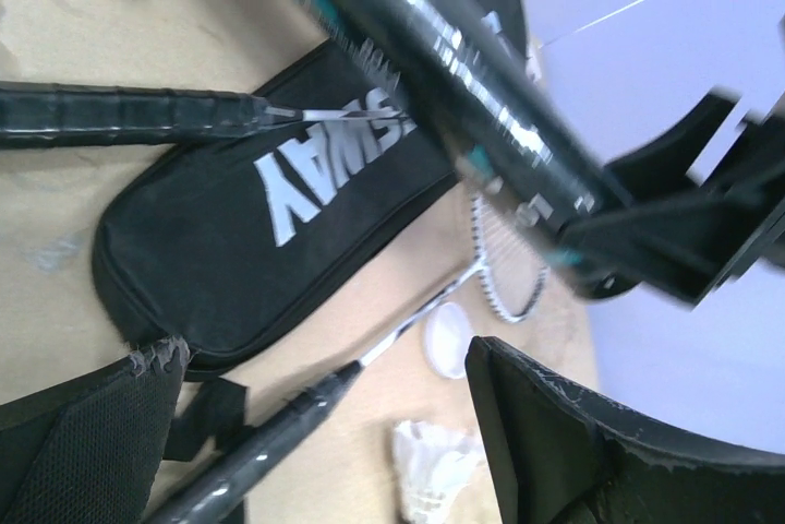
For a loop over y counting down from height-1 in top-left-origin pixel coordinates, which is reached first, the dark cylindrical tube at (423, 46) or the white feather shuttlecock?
the white feather shuttlecock
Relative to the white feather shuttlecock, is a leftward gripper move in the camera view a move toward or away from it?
away from
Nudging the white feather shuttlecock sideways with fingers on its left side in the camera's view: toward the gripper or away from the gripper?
away from the gripper
